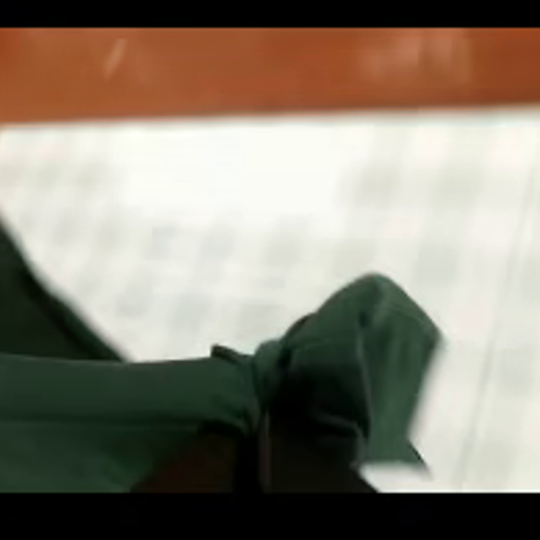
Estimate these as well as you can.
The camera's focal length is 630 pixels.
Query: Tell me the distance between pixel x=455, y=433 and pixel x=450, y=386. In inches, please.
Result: That's roughly 1.4in.
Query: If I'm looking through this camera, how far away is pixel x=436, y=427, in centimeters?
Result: It's roughly 47.6cm from the lens.
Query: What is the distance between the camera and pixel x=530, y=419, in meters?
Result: Its depth is about 0.454m.
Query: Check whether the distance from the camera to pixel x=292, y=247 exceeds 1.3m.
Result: No.
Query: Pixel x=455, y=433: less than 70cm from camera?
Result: Yes.
